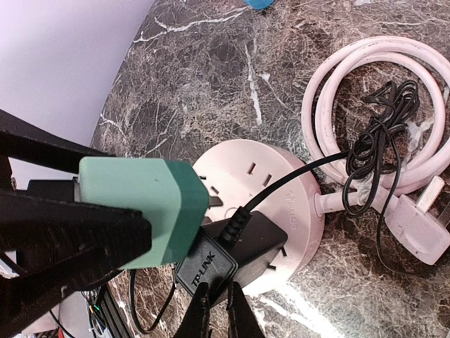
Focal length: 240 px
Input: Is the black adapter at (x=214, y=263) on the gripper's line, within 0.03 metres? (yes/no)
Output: Yes
